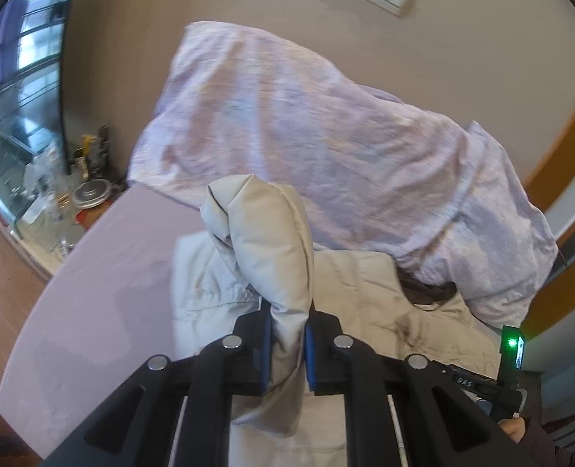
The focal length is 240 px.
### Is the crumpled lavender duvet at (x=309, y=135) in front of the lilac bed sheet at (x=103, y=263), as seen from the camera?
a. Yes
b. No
b

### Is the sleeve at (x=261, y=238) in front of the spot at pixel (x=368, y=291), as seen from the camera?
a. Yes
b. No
a

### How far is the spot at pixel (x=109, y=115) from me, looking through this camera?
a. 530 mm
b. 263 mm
a

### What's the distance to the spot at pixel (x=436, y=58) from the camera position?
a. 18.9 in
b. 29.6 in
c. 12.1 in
c

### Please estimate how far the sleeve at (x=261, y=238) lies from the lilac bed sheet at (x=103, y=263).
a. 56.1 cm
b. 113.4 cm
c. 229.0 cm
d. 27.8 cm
d

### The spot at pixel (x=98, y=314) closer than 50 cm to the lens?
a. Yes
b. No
a

